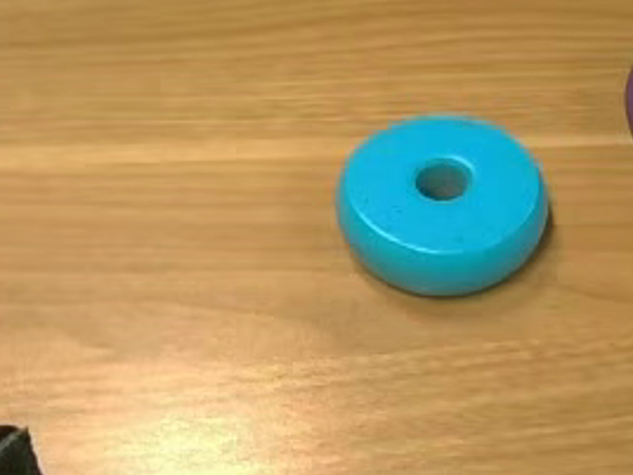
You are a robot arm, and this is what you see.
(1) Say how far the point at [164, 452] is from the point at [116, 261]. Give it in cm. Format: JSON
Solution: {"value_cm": 6.8}
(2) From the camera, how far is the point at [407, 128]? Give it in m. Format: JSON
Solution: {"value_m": 0.285}
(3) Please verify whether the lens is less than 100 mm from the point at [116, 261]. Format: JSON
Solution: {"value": false}
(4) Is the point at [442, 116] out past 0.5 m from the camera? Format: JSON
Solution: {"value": false}
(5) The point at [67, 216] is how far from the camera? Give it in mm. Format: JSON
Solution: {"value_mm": 300}
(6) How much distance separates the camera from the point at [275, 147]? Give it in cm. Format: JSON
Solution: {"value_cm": 31.3}
